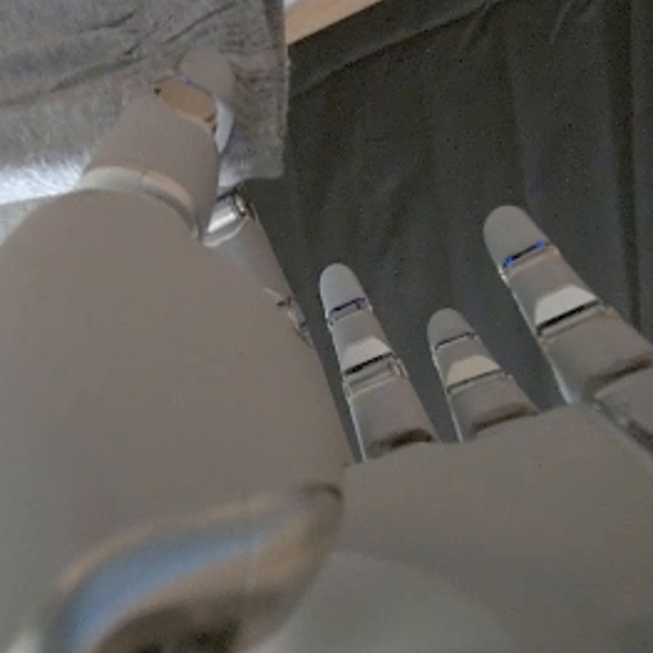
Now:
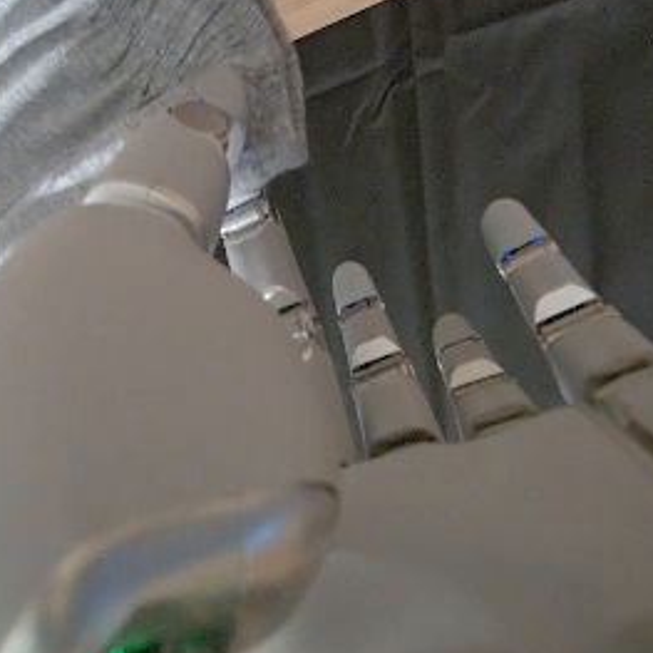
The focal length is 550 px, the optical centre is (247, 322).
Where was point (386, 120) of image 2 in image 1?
[595, 11]
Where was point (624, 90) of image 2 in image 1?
out of view
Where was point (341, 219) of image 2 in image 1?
[544, 107]
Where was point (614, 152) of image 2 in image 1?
out of view
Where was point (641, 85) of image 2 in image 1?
out of view
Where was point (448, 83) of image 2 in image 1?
out of view
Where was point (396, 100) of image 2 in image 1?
out of view
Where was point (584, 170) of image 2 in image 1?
out of view
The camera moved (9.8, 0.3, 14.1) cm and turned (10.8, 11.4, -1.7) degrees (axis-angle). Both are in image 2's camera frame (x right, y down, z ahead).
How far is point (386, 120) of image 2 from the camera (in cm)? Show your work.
In image 1: (595, 11)
Lens distortion: small, but non-square pixels can throw off triangulation
Depth ≈ 43.6 cm
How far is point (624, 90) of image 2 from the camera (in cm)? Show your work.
In image 1: out of view, so can't triangulate
Depth ≈ 35.2 cm
